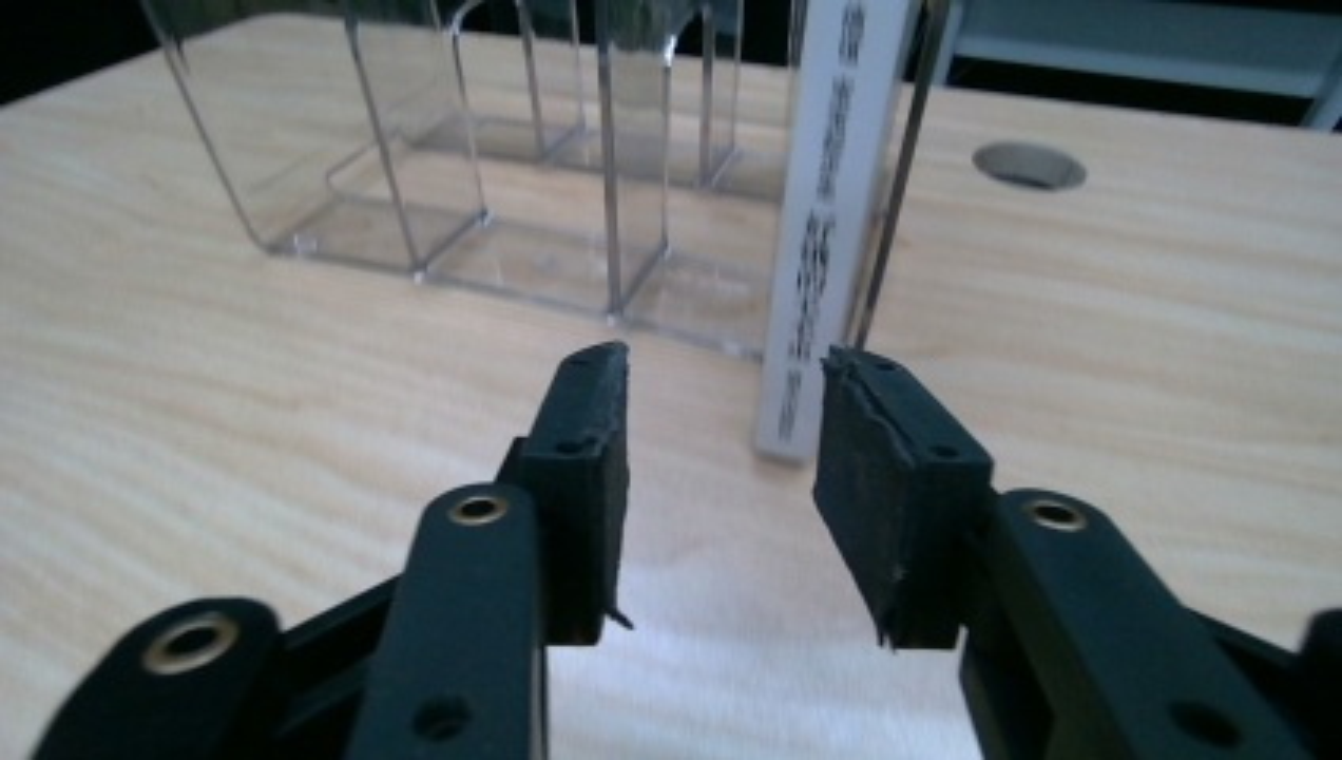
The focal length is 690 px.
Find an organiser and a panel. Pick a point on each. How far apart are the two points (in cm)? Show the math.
Organiser: at (476, 175), depth ≈ 27.2 cm
Panel: at (830, 204), depth ≈ 14.8 cm
Gap in the image plane ≈ 11.9 cm
Depth gap = 27.2 - 14.8 = 12.4 cm
Distance = √(gap in the image plane² + depth gap²) = √(11.9² + 12.4²) = 17.2 cm
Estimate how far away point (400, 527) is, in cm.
18.1
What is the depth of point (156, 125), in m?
0.37
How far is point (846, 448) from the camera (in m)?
0.09
